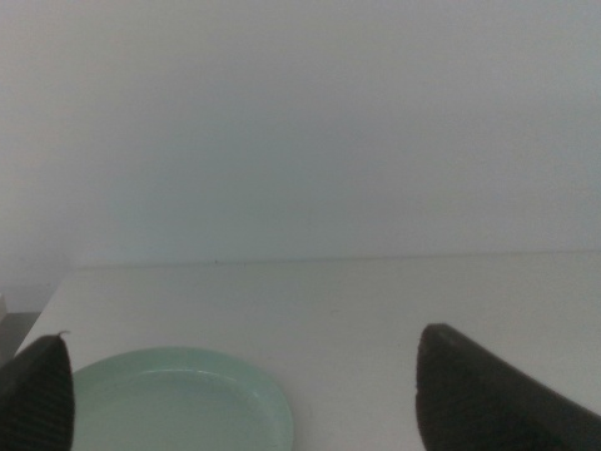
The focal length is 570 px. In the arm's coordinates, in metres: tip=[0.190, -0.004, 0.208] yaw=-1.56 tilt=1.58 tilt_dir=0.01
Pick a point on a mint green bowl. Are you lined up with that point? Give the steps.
Mint green bowl: at (183, 404)
Spot straight below the gripper: below the picture
Offset right in the picture ~ -0.040 m
Offset up in the picture ~ 0.243 m
Picture right, in the arm's axes = (cos(yaw), sin(yaw)) = (cos(-1.56), sin(-1.56)) = (0.011, -1.000)
Picture up, in the arm's axes = (-sin(yaw), cos(yaw)) = (1.000, 0.011)
Move = offset right * picture right + offset up * picture up = -0.040 * (0.011, -1.000) + 0.243 * (1.000, 0.011) = (0.243, 0.043) m
Target = tip + move = (0.190, -0.004) + (0.243, 0.043) = (0.433, 0.039) m
Length of the move = sqrt(0.243**2 + 0.043**2) = 0.247 m
Lined up (within 0.02 m)? 0.247 >= 0.02, so no
